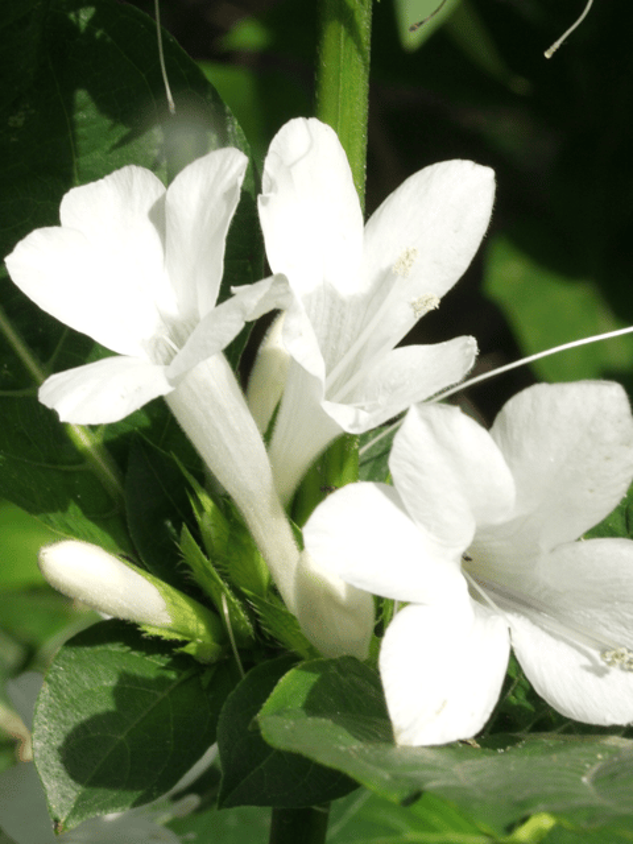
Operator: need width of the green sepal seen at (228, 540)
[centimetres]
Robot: 0.6 cm
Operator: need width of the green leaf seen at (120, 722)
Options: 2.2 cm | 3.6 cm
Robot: 2.2 cm
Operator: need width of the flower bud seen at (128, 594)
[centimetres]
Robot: 0.7 cm
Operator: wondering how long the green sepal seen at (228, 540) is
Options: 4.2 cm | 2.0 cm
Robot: 2.0 cm
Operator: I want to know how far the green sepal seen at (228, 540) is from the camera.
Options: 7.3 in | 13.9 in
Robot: 7.3 in
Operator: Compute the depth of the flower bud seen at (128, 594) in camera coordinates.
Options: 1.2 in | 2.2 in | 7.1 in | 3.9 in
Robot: 7.1 in
